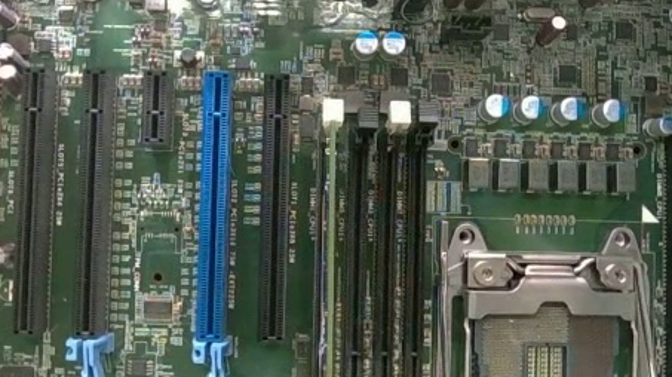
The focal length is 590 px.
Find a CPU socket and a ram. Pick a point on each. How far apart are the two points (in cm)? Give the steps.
CPU socket: pixel (546, 359), depth ≈ 20.2 cm
Ram: pixel (330, 264), depth ≈ 19.7 cm
Gap in the image plane ≈ 8.3 cm
Depth gap = 20.2 − 19.7 = 0.5 cm
Straight-line distance = √(gap in the image plane² + depth gap²) = √(8.3² + 0.5²) = 8.3 cm
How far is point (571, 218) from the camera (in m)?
0.206
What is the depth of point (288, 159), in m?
0.204
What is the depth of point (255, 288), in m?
0.202
